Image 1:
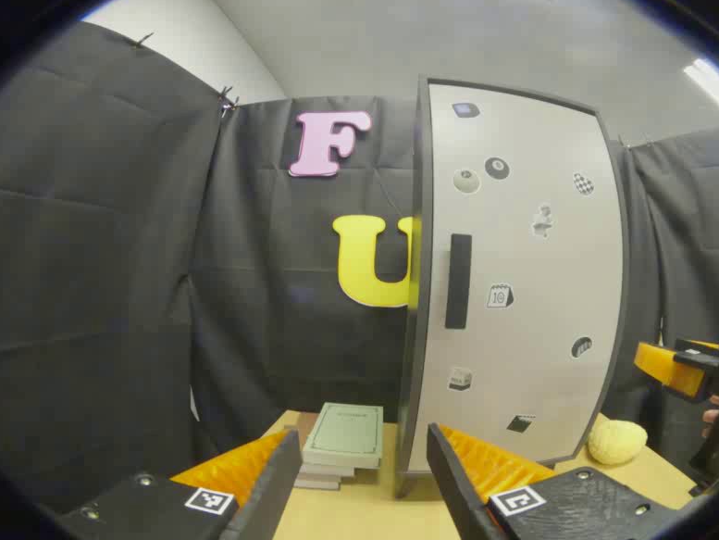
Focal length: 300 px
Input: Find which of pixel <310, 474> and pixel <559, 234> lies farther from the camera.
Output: pixel <310, 474>
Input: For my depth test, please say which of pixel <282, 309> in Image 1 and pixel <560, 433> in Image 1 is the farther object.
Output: pixel <282, 309> in Image 1
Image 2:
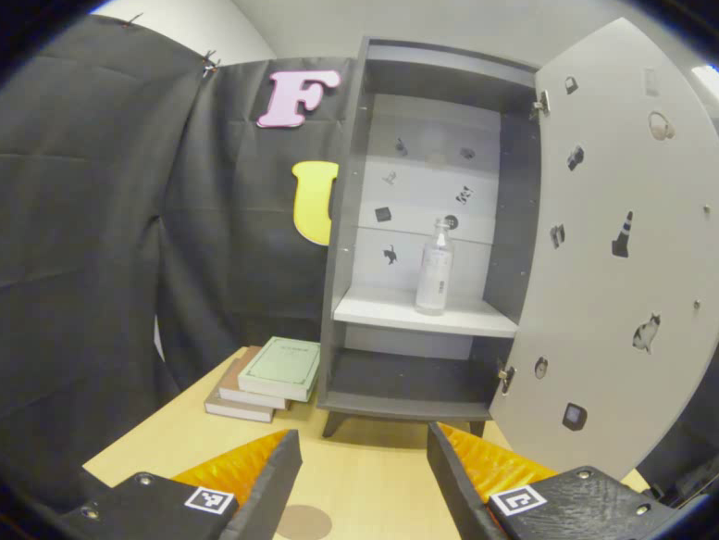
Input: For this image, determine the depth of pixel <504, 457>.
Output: 9.3 cm
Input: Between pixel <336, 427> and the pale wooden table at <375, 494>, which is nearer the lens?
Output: the pale wooden table at <375, 494>
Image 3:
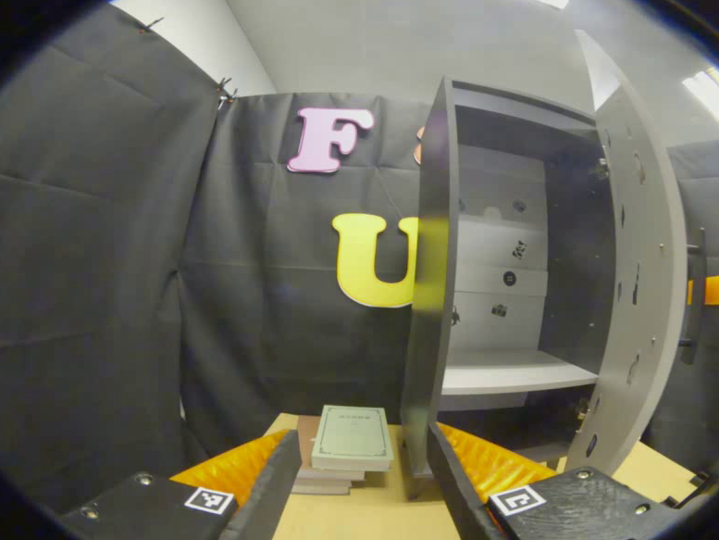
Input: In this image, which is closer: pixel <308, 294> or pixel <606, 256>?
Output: pixel <606, 256>
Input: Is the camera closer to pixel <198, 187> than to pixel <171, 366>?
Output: nope
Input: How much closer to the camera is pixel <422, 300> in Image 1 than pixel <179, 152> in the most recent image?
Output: 35.1 cm
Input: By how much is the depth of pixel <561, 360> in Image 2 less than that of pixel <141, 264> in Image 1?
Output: 36.5 cm
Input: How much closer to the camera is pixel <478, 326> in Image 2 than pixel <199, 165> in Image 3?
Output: 37.3 cm
